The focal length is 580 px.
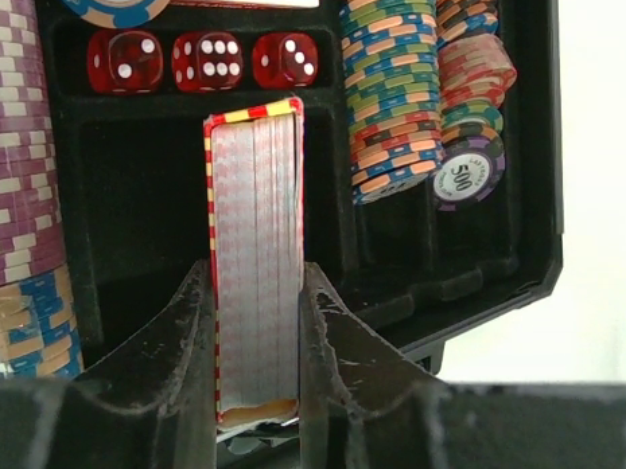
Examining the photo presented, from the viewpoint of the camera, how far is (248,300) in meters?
0.122

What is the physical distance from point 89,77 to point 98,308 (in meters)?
0.067

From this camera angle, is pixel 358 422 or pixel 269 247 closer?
pixel 358 422

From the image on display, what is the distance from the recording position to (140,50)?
0.529 ft

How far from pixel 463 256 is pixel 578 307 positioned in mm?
173

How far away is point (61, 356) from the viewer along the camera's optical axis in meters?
0.136

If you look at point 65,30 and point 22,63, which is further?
point 65,30

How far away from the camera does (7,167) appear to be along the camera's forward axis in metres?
0.122

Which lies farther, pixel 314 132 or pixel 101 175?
pixel 314 132

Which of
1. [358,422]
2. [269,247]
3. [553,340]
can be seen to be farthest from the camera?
[553,340]

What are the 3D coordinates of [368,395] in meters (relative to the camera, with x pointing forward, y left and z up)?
(0.071, -0.006, -0.019)

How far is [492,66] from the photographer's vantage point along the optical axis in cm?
23.3

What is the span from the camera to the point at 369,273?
0.799 ft

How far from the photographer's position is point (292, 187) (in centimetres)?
12.1

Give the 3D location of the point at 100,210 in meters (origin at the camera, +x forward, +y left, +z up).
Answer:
(0.174, 0.066, 0.008)

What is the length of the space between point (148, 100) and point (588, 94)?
317mm

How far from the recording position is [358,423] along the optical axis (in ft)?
0.205

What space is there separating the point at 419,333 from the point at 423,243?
49 millimetres

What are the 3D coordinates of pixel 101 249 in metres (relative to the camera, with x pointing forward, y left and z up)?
(0.175, 0.066, -0.005)

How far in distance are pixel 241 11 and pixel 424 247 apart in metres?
0.124

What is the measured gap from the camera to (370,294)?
22.2 cm

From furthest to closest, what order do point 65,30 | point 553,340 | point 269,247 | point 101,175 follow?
1. point 553,340
2. point 101,175
3. point 65,30
4. point 269,247

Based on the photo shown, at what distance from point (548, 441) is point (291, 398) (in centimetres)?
9.9
